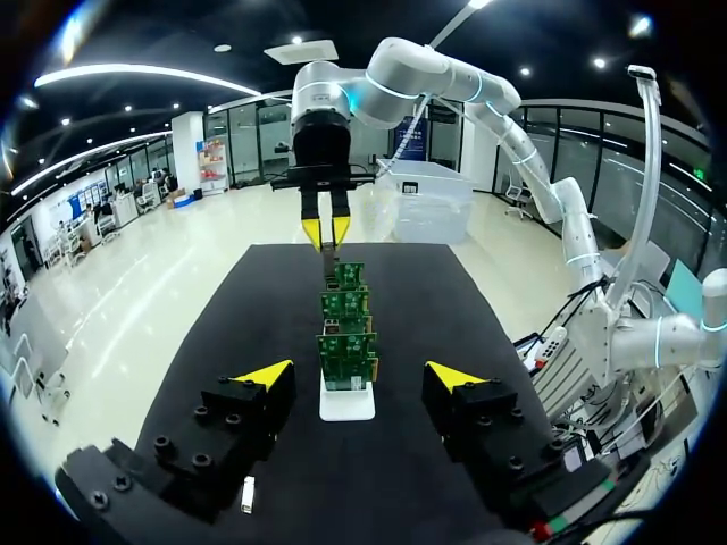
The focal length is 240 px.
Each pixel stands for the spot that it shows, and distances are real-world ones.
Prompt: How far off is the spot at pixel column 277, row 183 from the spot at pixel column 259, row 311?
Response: 12.3 inches.

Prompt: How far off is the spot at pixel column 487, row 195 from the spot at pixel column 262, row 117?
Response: 241.3 inches.

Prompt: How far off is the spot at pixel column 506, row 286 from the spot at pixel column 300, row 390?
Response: 89.1 inches.

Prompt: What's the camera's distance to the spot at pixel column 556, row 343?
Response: 20.7 inches.

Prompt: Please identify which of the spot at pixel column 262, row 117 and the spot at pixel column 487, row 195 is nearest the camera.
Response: The spot at pixel column 262, row 117.

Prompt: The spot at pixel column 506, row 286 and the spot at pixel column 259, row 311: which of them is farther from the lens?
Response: The spot at pixel column 506, row 286.

